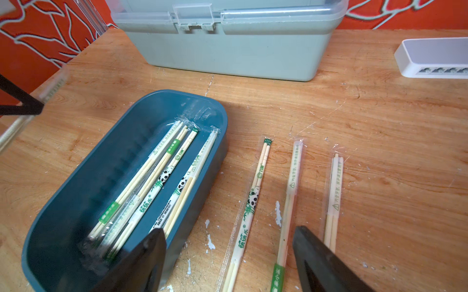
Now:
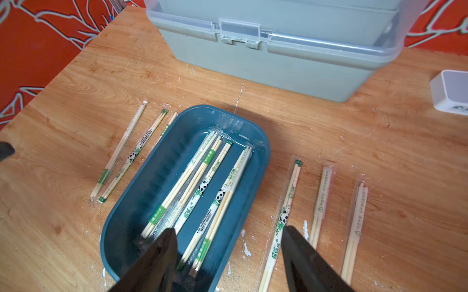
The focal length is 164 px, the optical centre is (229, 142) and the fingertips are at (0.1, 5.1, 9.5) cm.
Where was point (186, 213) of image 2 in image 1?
[142, 207]
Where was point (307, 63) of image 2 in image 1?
[263, 39]
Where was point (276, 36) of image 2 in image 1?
[228, 14]
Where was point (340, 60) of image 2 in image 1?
[291, 27]
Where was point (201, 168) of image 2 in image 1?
[164, 158]
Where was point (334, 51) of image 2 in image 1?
[283, 18]
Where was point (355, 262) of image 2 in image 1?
[337, 242]
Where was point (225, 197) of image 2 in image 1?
[187, 185]
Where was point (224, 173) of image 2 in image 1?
[189, 161]
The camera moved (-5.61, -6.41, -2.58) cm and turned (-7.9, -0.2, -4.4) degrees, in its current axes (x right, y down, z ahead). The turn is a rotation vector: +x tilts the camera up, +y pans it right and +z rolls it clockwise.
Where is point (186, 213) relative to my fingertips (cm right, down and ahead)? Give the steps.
In image 1: (142, 207)
Lens distortion: small
Without the rotation = (142, 207) rotated by (7.9, 0.2, 4.4) degrees = (143, 176)
Shift in x = 143 - 186 = -43 px
Pixels from centre = 143 - 229 = -86 px
Depth = (focal length * move right - pixels from centre * move ahead) / shift = (164 * (-5.61) - (-86) * (-2.58)) / (-43) = (-920.04 - 221.88) / (-43) = -1141.92 / (-43) = 26.6 cm
Right of the camera: about -7.0 cm
Down from the camera: about 10.8 cm
From the fingertips = (right, down, depth) - fingertips = (-7.0, 10.8, 26.6) - (0.1, 5.1, 9.5) = (-7.1, 5.7, 17.1) cm
Would the fingertips close on that exact spot? no
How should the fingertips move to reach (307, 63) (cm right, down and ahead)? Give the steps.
In image 1: (263, 39)
Lens distortion: small
Without the rotation = (263, 39) rotated by (7.9, 0.2, 4.4) degrees = (277, 8)
Shift in y = 8 - 63 = -55 px
Pixels from centre = 8 - 142 = -134 px
Depth = (focal length * move down - pixels from centre * move ahead) / shift = (164 * (-6.41) - (-134) * (-2.58)) / (-55) = (-1051.24 - 345.72) / (-55) = -1396.96 / (-55) = 25.4 cm
Right of the camera: about 12.2 cm
Down from the camera: about -11.4 cm
From the fingertips = (right, down, depth) - fingertips = (12.2, -11.4, 25.4) - (0.1, 5.1, 9.5) = (12.1, -16.5, 15.9) cm
Would the fingertips close on that exact spot? no
